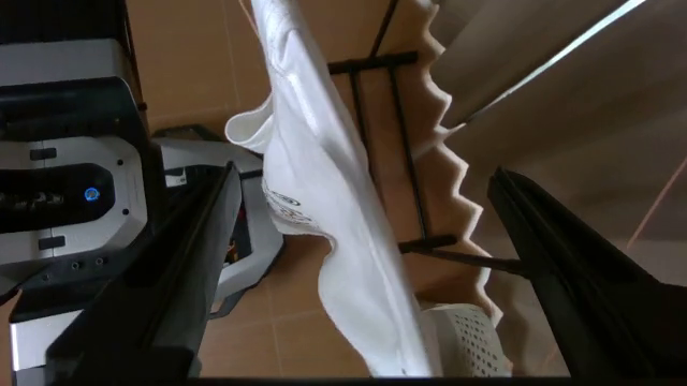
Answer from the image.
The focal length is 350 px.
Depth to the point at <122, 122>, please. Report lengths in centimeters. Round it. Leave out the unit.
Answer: 43
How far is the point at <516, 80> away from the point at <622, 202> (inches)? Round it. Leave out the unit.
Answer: 17
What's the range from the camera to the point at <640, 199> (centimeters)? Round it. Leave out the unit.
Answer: 61
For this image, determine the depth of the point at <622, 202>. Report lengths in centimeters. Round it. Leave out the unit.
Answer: 65
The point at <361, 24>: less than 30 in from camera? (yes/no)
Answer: no
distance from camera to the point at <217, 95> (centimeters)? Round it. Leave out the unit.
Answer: 131
